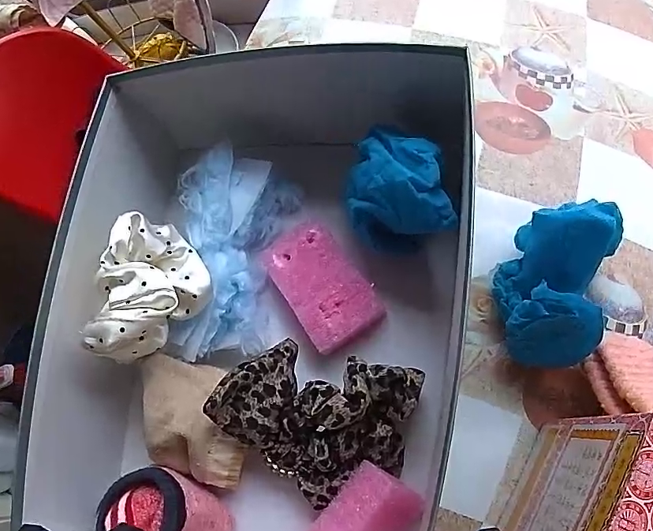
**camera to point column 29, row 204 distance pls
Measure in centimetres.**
Looks like 61 cm.

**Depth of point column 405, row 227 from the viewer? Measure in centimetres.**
About 24 cm from the camera.

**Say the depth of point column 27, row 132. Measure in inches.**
The depth is 25 in.

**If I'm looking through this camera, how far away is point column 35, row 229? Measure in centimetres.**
Roughly 91 cm.

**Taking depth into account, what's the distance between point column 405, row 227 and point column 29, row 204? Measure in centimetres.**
They're about 59 cm apart.

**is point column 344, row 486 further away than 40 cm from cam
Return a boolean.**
false

